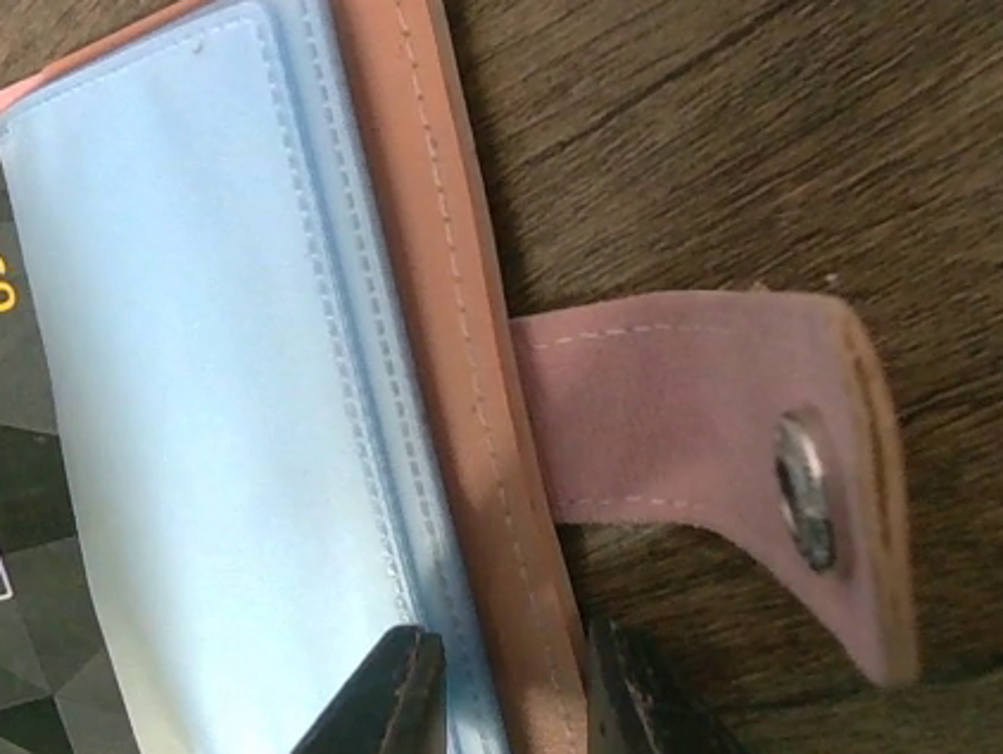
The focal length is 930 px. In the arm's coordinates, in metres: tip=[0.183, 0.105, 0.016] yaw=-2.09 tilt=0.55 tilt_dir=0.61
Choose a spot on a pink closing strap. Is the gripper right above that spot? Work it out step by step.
Pink closing strap: pixel (659, 393)
Where the gripper would land: (532, 664)
Offset right in the picture ≈ 0.013 m
Offset up in the picture ≈ 0.030 m
Picture right, in the arm's axes = (cos(yaw), sin(yaw)) = (cos(-2.09), sin(-2.09)) = (-0.496, -0.868)
Picture up, in the arm's axes = (-sin(yaw), cos(yaw)) = (0.868, -0.496)
Move = offset right × picture right + offset up × picture up = 0.013 × (-0.496, -0.868) + 0.030 × (0.868, -0.496) = (0.020, -0.026) m
Target = tip + move = (0.183, 0.105) + (0.020, -0.026) = (0.203, 0.079) m
Distance to move = √(0.020² + (-0.026)²) = 0.033 m
Lined up (within 0.02 m)? 0.033 ≥ 0.02, so no
